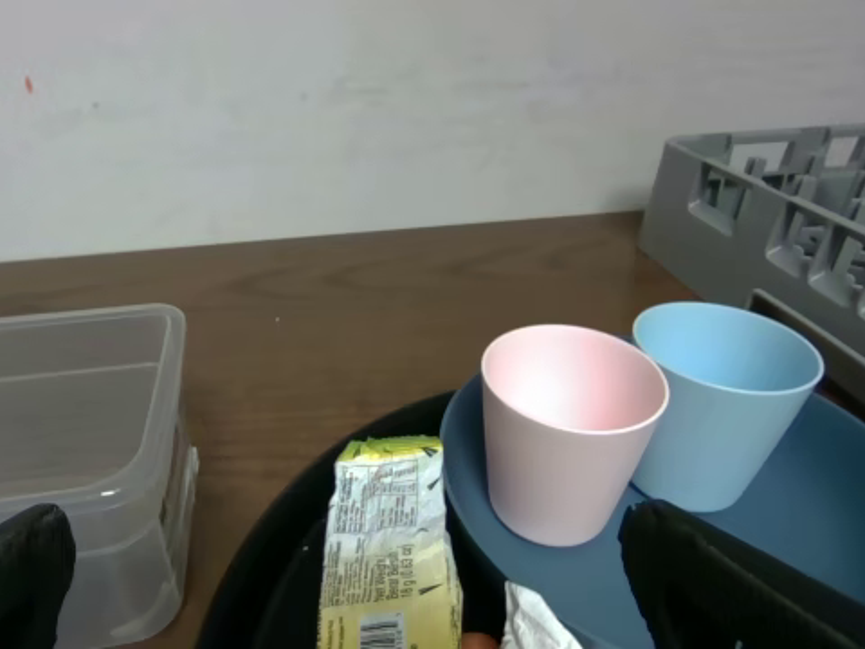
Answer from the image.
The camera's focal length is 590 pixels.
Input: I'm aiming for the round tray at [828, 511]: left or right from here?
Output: right
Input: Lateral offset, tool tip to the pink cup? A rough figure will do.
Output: right: 110 mm
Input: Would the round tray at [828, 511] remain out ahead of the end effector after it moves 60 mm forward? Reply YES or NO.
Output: YES
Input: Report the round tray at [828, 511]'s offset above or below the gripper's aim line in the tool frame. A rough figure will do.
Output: down: 122 mm
